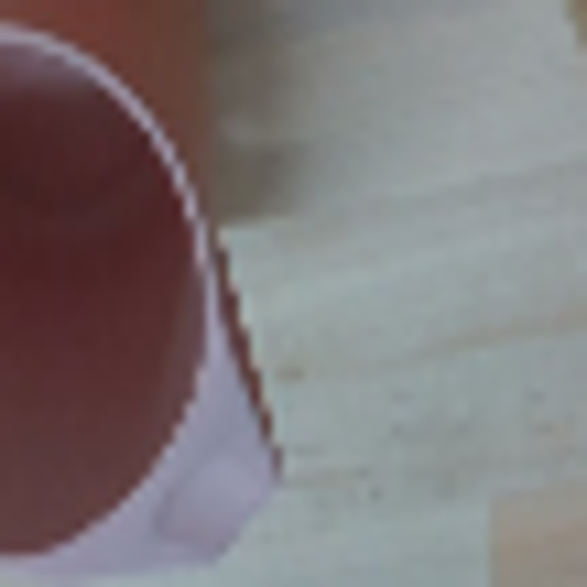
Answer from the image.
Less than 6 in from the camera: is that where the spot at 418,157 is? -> No
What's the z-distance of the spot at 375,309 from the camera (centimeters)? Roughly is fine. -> 37 cm
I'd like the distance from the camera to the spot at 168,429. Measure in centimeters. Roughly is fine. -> 27 cm
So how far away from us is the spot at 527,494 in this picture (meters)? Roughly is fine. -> 0.40 m
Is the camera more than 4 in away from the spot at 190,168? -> Yes
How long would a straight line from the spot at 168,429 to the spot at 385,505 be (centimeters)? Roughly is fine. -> 14 cm
